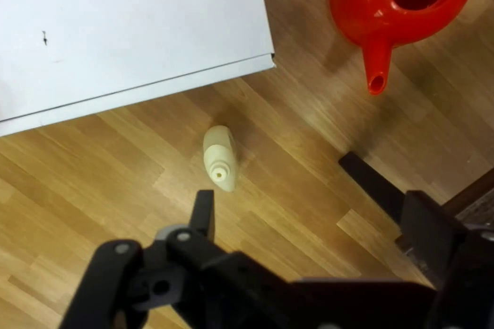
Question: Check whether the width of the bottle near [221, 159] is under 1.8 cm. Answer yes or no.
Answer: No.

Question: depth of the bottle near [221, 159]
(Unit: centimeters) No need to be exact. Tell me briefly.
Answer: From the lens, the bottle near [221, 159] is about 30 cm away.

